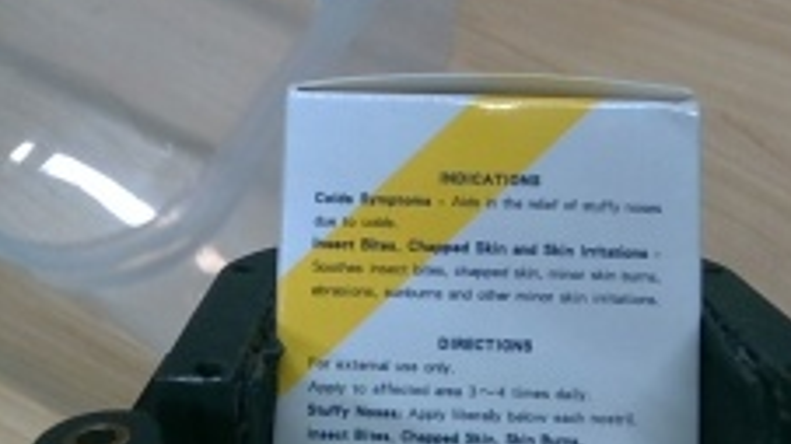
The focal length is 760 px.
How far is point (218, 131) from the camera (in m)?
0.284
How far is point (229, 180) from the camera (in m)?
0.275
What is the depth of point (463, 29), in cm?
30.2
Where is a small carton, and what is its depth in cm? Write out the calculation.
Position in the image: (491, 242)
Endpoints: (280, 371), (693, 375)
Apparent size = sqrt((693 - 280)^2 + (375 - 371)^2) = 413 px
Actual size: about 4.5 cm
Depth = focal length * actual size / apparent size = 760 * 4.5 / 413 = 8.3 cm
